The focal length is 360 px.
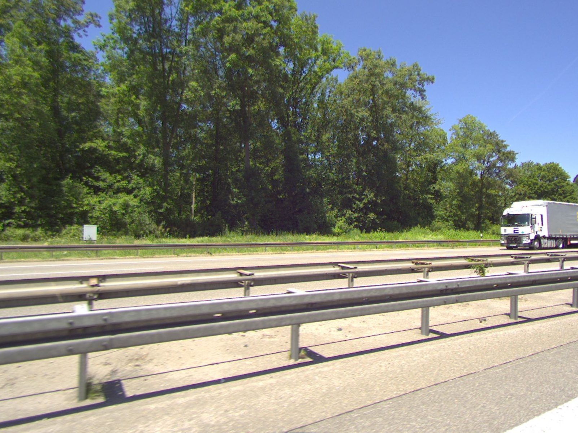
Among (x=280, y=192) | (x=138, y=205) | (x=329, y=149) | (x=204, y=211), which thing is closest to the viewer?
(x=138, y=205)

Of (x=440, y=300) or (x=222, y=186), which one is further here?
(x=222, y=186)

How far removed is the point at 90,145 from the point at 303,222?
952 inches

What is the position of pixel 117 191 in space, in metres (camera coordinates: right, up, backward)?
(-16.11, 2.25, -34.14)

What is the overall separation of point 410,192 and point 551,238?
25.5 m

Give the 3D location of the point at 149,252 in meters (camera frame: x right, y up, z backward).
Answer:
(-8.93, -2.20, -23.22)

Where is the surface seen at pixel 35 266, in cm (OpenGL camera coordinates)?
(-946, -180, -1368)

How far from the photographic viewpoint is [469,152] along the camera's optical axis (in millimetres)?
50866

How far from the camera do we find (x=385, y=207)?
166ft

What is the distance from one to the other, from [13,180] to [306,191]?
29.0m

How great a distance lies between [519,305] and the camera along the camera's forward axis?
6403 mm

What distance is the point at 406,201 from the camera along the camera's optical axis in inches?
2262

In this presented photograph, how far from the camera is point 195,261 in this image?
15983mm

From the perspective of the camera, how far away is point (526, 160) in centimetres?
7693

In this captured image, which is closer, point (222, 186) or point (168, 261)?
point (168, 261)

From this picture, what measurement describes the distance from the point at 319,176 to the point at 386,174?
31.0ft

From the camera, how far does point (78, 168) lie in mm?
40653

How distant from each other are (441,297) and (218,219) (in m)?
36.0

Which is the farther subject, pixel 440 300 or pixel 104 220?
pixel 104 220

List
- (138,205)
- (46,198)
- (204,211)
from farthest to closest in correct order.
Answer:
(204,211) > (138,205) > (46,198)

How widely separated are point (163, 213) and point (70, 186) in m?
8.35

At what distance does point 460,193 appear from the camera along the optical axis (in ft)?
189

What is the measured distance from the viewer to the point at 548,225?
29.9m
